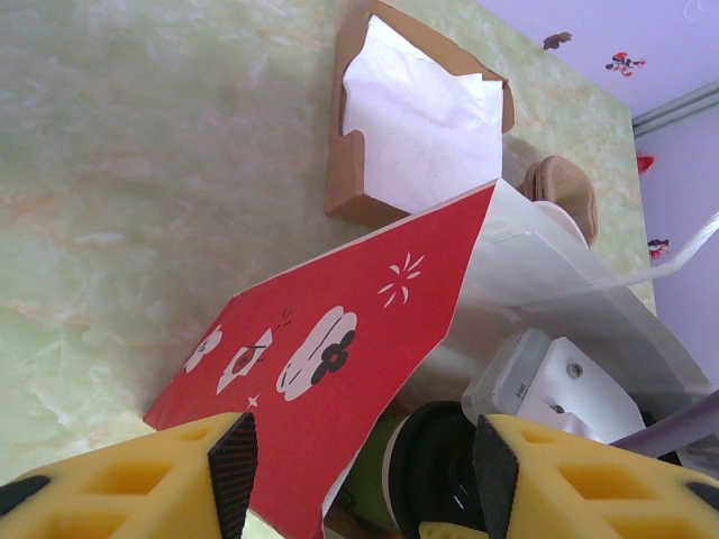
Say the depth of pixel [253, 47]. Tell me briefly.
Pixel [253, 47] has a depth from the camera of 40.3 cm.
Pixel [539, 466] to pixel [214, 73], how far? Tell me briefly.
The straight-line distance between pixel [539, 466] and pixel [214, 73] is 39.8 cm.
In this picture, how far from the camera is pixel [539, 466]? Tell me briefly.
In this image, the depth of pixel [539, 466] is roughly 6.7 cm.
